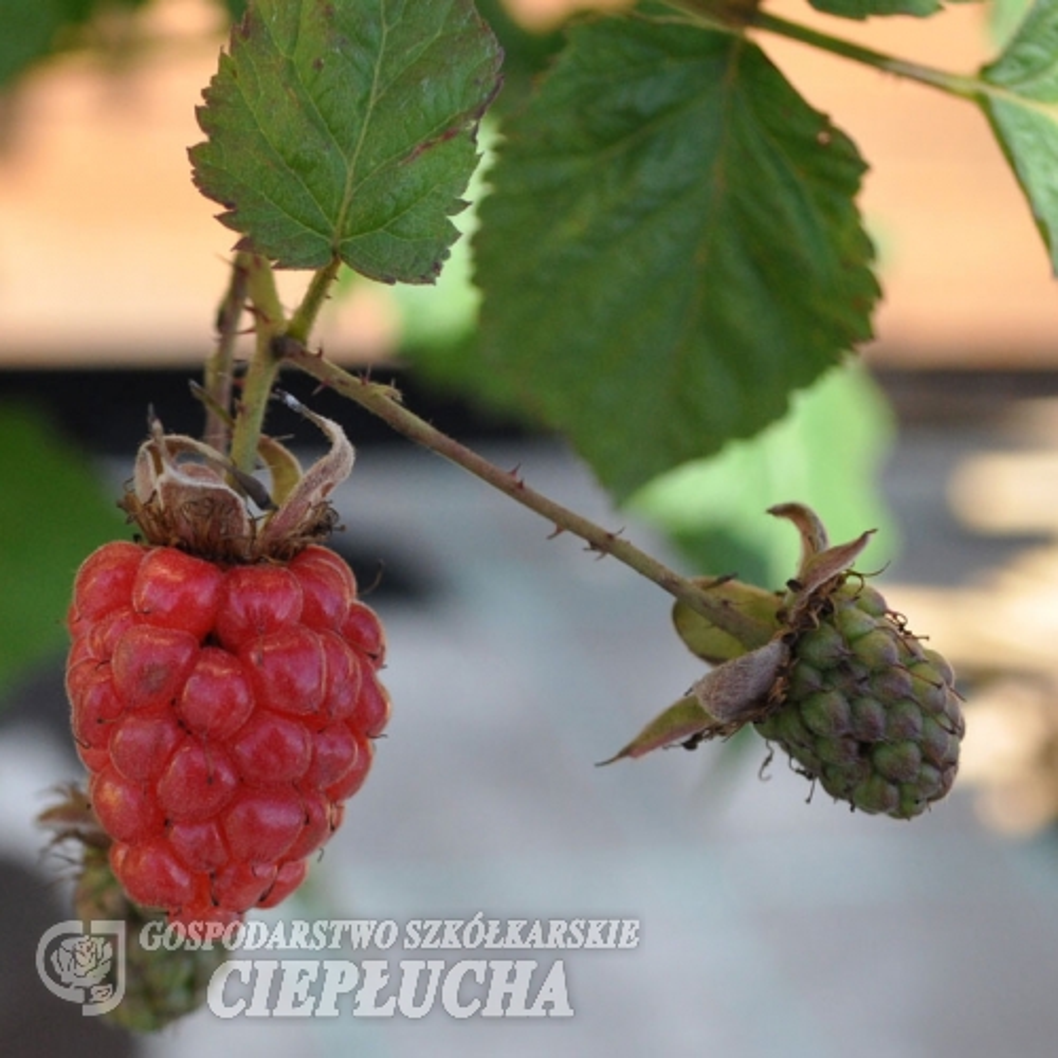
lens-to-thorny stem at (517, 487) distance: 18.0cm
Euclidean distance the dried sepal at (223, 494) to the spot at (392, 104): 3.7cm
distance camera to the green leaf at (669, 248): 25.6cm
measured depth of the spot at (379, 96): 18.6cm
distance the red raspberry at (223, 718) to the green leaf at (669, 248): 9.8cm
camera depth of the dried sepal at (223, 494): 18.4cm
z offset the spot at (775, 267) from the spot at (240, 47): 7.0cm
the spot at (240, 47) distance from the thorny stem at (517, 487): 4.4cm
